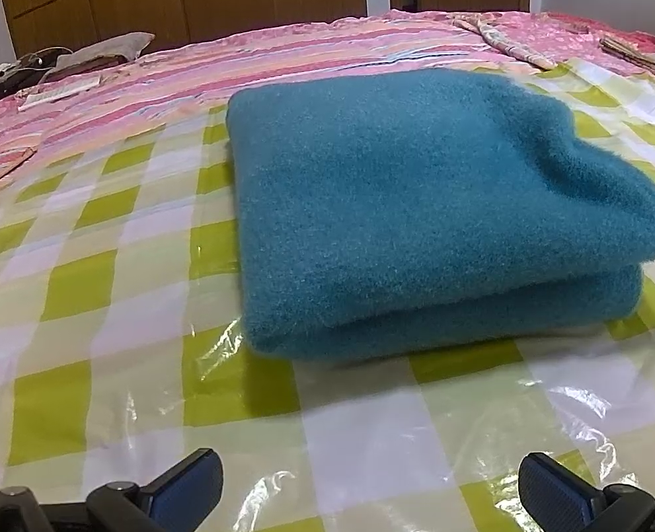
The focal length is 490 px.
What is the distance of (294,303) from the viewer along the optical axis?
0.668ft

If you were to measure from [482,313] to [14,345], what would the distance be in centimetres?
28.1

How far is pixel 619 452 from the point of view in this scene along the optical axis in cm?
17.1

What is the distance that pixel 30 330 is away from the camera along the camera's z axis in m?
0.280

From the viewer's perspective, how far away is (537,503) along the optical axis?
0.373 feet

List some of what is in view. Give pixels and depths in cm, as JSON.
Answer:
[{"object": "teal fleece garment", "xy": [413, 213], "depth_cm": 22.9}, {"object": "shiny green-and-white checked plastic sheet", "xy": [36, 293], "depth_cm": 31.1}, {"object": "pink bedding", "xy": [300, 41], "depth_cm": 90.9}]

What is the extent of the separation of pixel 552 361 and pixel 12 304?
0.352 m

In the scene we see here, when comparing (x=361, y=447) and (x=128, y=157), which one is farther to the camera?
(x=128, y=157)

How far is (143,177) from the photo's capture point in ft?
1.450

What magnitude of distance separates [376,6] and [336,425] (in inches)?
109.50

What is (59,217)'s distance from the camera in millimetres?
407

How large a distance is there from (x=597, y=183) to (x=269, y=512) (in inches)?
8.57

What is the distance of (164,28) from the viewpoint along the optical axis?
197.8cm

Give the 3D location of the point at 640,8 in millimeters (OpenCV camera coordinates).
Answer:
(1453, -1336, 1813)

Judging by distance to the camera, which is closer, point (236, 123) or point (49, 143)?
point (236, 123)

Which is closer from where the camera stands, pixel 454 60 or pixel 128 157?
pixel 128 157

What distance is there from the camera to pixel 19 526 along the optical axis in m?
0.071

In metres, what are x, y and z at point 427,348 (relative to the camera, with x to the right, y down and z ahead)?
(0.049, 0.040, 0.237)
